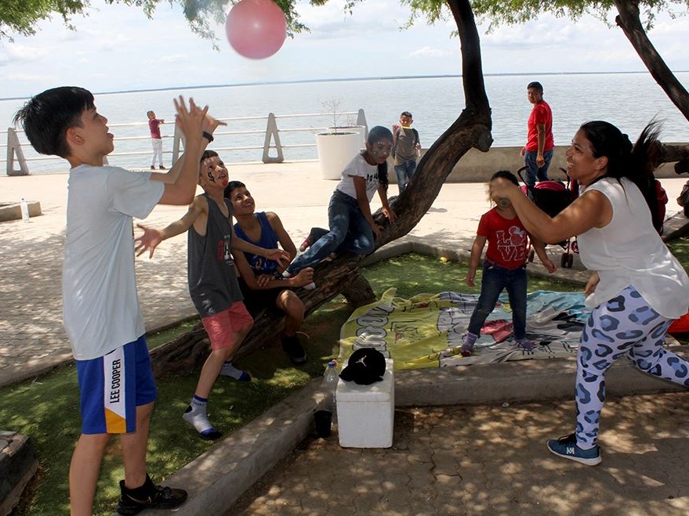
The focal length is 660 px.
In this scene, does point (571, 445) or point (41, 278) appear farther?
point (41, 278)

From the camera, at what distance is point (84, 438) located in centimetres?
292

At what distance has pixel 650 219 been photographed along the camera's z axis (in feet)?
11.4

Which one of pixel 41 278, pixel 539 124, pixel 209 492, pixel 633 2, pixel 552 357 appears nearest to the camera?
pixel 209 492

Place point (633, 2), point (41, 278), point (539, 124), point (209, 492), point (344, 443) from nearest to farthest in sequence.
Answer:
point (209, 492), point (344, 443), point (633, 2), point (41, 278), point (539, 124)

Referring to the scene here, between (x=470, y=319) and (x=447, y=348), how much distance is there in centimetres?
30

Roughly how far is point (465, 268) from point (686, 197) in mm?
4056

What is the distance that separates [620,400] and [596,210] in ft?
6.06

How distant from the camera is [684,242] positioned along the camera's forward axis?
859cm

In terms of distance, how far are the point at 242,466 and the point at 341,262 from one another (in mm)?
2699

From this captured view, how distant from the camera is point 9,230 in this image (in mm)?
11611

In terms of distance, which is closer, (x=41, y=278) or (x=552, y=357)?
(x=552, y=357)

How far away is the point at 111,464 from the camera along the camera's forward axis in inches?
153

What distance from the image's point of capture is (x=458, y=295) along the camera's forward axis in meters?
6.56

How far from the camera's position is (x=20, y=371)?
5.29m

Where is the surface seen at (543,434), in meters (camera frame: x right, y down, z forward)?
(1.26, 1.12, 4.17)

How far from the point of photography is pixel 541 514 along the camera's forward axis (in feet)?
11.2

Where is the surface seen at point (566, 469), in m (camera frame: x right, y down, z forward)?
(1.27, 1.21, 3.79)

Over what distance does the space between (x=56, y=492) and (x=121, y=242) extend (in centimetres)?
164

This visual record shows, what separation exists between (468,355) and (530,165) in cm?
676

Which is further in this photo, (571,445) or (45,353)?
(45,353)

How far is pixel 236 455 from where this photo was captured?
12.4ft

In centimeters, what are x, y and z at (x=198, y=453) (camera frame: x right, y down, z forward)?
(-88, 119, 397)
